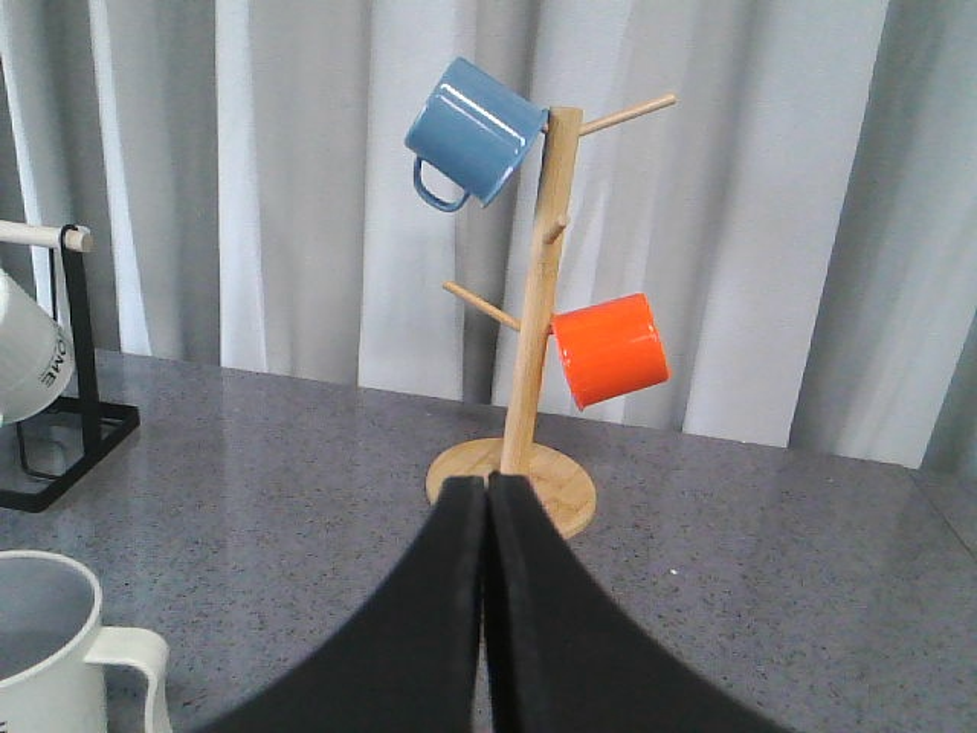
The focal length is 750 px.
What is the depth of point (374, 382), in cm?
73.9
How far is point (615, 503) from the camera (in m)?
0.586
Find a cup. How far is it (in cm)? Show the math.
Location: (473, 130)
Edge pixels: (419, 114), (511, 172)
Apparent size = √((511 - 419)² + (172 - 114)²) = 109 px
True size ≈ 6.7 cm
Depth = focal length × true size / apparent size = 750 × 6.7 / 109 = 46.1 cm
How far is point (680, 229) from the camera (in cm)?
65.2
